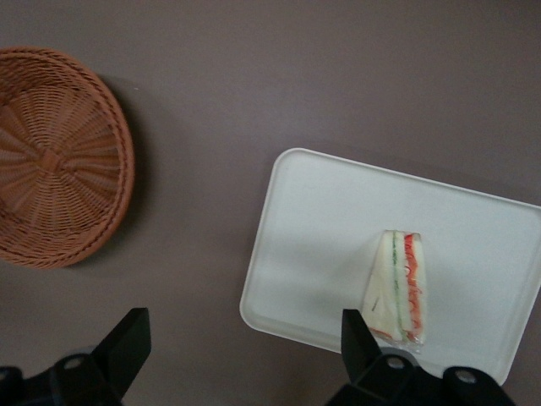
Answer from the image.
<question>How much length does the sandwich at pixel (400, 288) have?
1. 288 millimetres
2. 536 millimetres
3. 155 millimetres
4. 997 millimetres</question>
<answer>3. 155 millimetres</answer>
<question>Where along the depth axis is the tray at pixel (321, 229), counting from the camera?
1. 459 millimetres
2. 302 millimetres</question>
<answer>1. 459 millimetres</answer>
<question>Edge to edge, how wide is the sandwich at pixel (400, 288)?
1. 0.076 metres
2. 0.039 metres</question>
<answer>1. 0.076 metres</answer>
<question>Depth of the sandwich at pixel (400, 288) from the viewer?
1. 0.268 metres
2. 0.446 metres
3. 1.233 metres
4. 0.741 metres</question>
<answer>2. 0.446 metres</answer>
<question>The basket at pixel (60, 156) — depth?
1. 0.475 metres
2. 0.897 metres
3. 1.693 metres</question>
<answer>1. 0.475 metres</answer>
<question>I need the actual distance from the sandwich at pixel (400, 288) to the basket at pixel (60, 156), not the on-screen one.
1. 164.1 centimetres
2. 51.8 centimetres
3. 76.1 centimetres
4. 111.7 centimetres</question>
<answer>2. 51.8 centimetres</answer>
